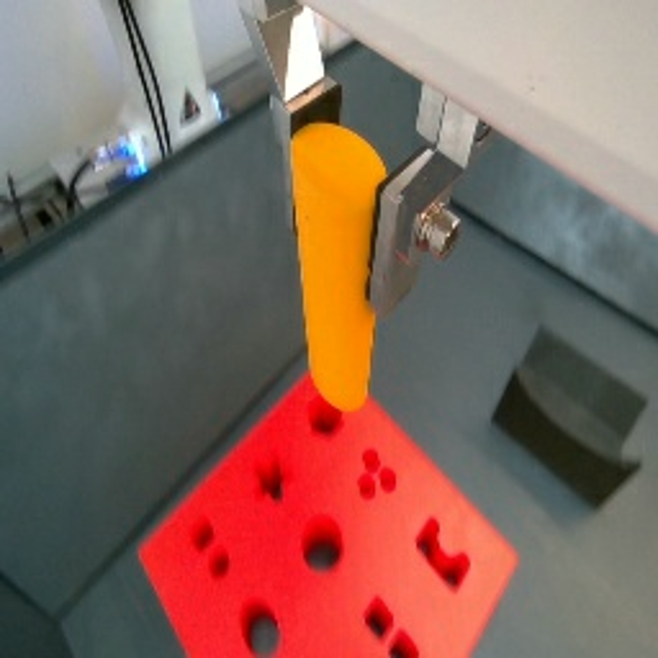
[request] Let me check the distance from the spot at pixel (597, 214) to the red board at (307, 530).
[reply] Roughly 49.7 centimeters in a straight line.
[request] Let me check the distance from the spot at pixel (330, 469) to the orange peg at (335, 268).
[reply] Roughly 26.6 centimeters in a straight line.
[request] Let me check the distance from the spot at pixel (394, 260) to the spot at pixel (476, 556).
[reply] Roughly 28.6 centimeters in a straight line.
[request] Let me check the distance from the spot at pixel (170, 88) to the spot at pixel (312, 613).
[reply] Roughly 52.3 centimeters in a straight line.
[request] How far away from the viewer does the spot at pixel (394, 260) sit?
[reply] It's roughly 12.5 centimeters from the lens.
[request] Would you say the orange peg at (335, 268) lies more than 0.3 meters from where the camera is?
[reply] no
